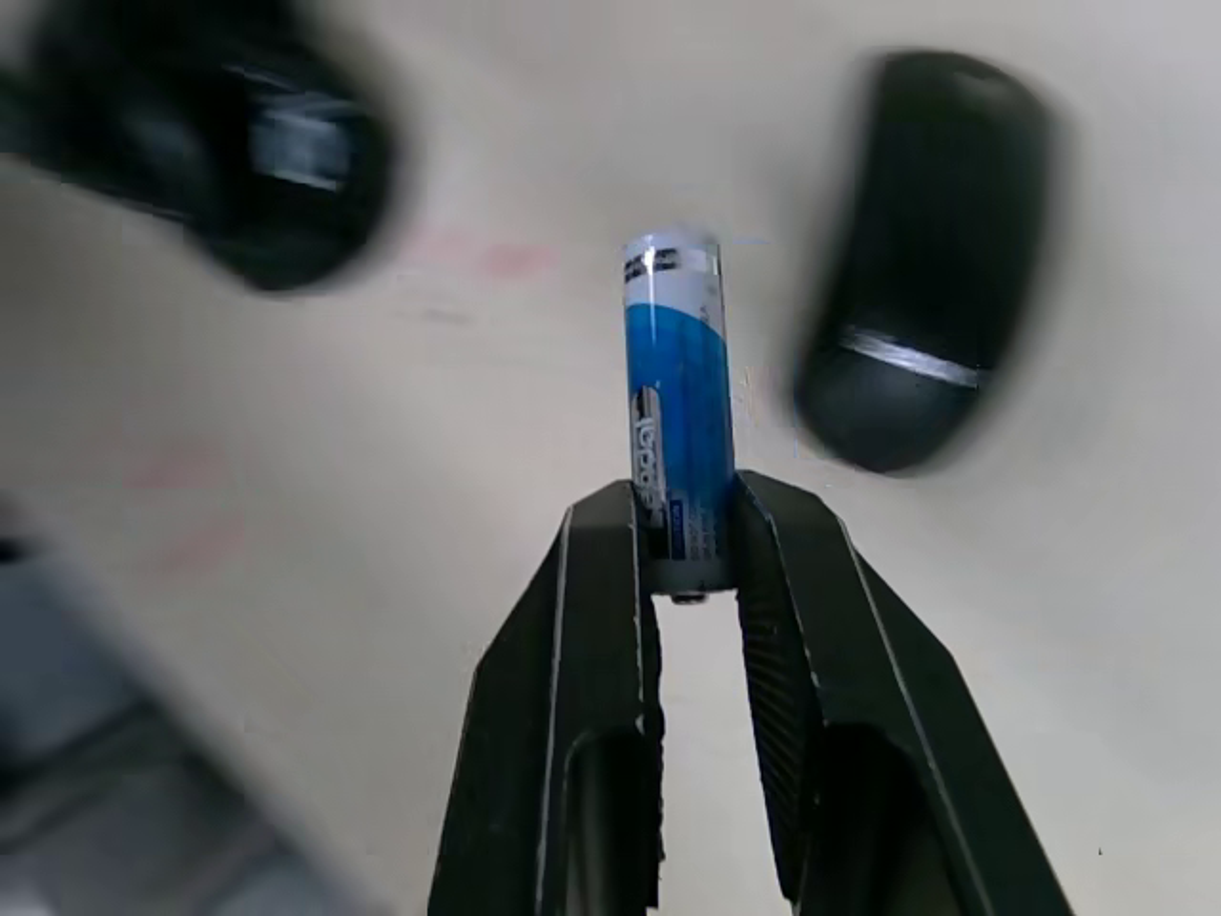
The camera sees the mouse @ (926, 291) at a depth of 174 mm.
In reality, the blue-and-silver battery @ (672, 268) is 13 mm wide.
At its longest, the blue-and-silver battery @ (672, 268) measures roughly 46 mm.
Side to side, the width of the mouse @ (926, 291) is about 45 mm.
The blue-and-silver battery @ (672, 268) appears at a camera distance of 95 mm.
